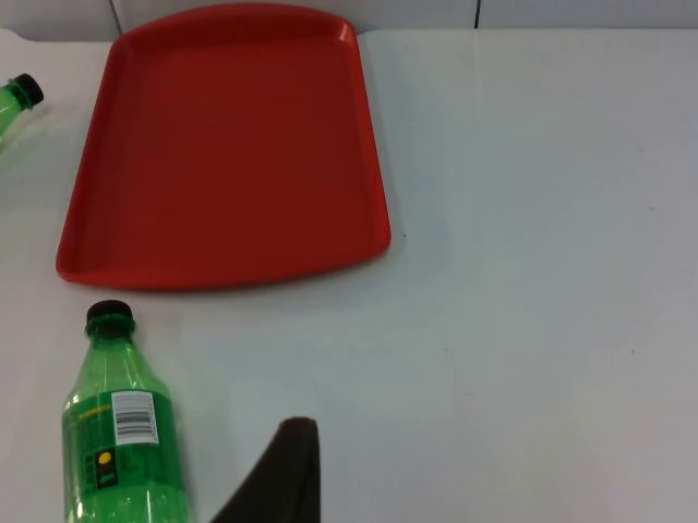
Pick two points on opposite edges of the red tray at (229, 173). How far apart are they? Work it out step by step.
Actual span ~ 25.8 cm
Opposite edges: (80, 163), (370, 128)
Span in the image = sqrt((370 - 80)**2 + (163 - 128)**2) = 292 px
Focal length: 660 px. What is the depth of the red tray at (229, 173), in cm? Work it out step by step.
Distance = focal length * actual span / span in the image = 660 * 25.8 / 292 = 58.3 cm
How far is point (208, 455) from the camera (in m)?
0.417
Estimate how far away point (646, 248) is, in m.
0.514
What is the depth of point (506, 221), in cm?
53.9
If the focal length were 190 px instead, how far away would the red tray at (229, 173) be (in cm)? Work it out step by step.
Distance = focal length * actual span / span in the image = 190 * 25.8 / 292 = 16.8 cm
